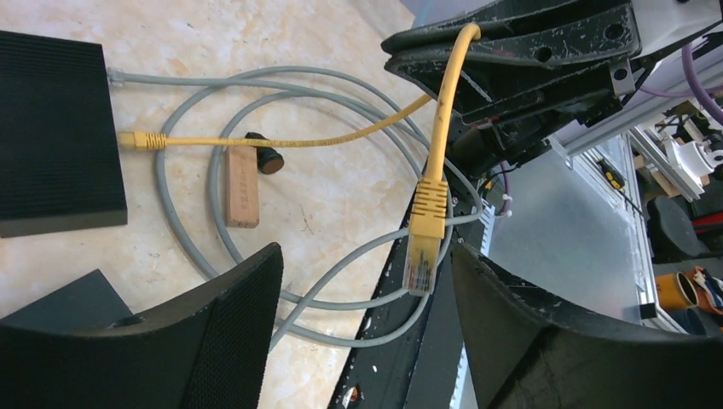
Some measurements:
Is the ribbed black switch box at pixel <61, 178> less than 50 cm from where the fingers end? Yes
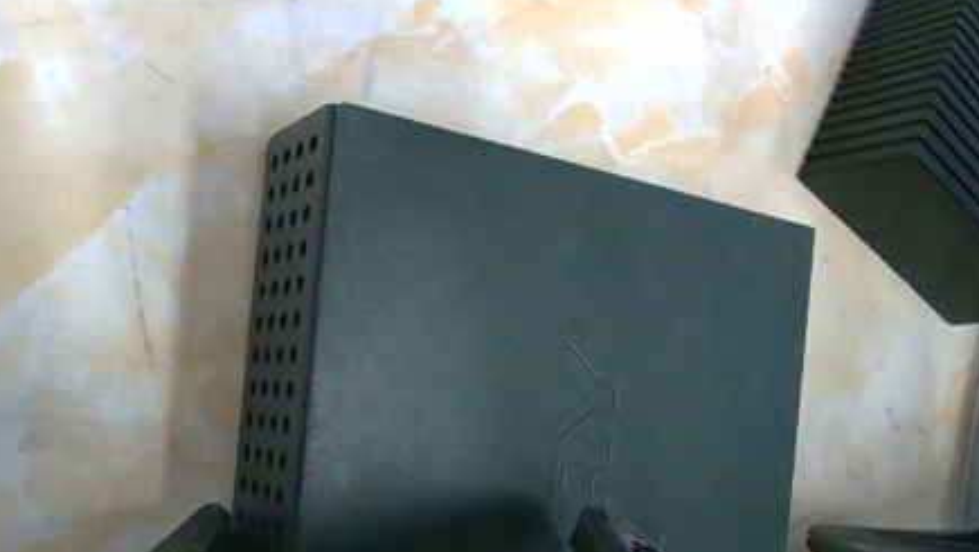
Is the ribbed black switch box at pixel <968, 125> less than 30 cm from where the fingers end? Yes
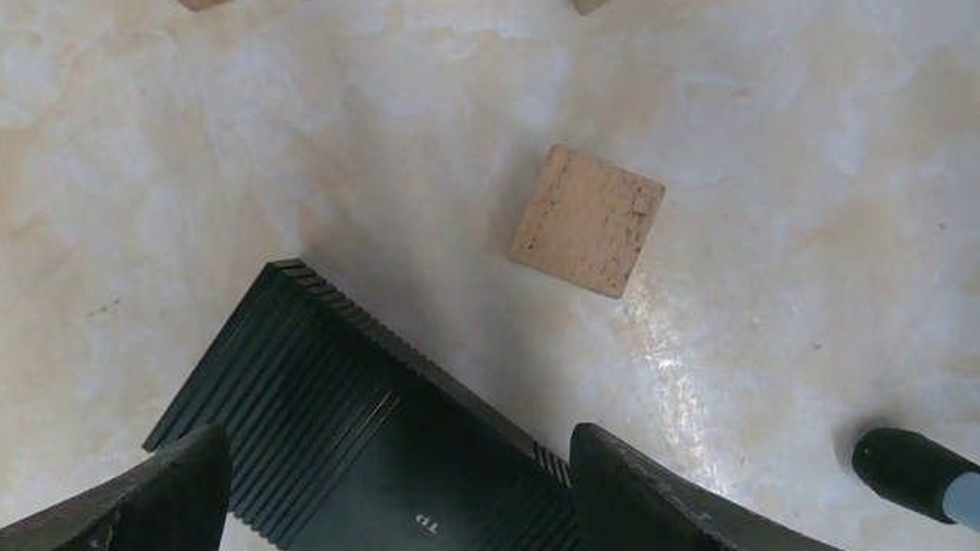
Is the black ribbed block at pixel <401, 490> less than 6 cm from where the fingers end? Yes
